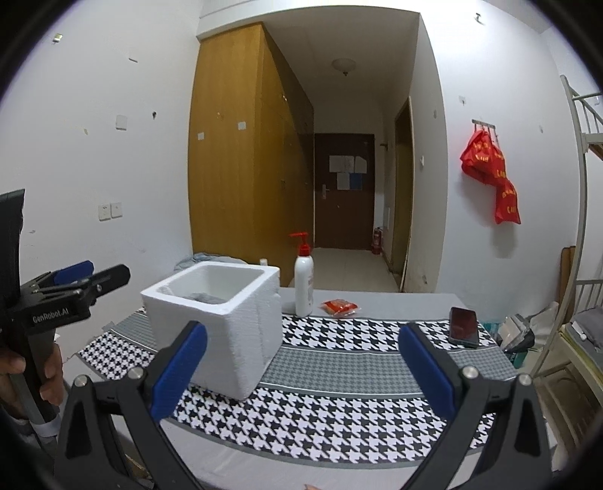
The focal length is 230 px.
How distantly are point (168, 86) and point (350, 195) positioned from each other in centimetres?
326.1

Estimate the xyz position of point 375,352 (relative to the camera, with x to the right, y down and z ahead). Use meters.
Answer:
(0.143, 0.187, 0.407)

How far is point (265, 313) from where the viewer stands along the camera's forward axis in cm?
35.5

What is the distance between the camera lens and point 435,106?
1146 mm

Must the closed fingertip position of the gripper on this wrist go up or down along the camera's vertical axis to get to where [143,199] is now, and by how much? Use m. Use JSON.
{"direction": "up", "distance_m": 0.400}

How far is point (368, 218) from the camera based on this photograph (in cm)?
387.1

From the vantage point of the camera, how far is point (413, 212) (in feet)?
6.509

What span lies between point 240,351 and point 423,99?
202.2 centimetres

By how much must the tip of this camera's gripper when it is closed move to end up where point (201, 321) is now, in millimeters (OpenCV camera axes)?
(-128, 45, 133)

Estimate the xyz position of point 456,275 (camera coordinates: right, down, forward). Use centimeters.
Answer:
(103.2, 12.6, 128.6)

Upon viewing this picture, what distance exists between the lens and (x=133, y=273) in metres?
1.155

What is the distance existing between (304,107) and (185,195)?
90.03 inches

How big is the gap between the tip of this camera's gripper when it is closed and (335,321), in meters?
0.424

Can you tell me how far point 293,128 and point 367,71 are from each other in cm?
121.4

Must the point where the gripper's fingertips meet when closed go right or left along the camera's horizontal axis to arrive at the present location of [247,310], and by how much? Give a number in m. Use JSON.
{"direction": "left", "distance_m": 0.073}

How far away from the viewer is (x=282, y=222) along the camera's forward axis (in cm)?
227.3

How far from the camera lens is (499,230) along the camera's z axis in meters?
1.128

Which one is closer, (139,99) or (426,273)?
(139,99)

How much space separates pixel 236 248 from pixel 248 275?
1.341 m

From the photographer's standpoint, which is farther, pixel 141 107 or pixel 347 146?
pixel 347 146

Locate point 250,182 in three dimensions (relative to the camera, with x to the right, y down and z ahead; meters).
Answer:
(-0.355, -0.518, 1.524)

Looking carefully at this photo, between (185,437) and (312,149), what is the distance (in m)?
3.973

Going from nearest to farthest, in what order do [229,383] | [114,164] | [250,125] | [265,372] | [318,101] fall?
[229,383] → [265,372] → [114,164] → [250,125] → [318,101]

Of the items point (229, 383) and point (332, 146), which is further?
point (332, 146)

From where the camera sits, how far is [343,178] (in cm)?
377.0

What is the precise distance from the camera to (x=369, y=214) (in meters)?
3.850

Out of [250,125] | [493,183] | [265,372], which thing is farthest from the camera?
[250,125]
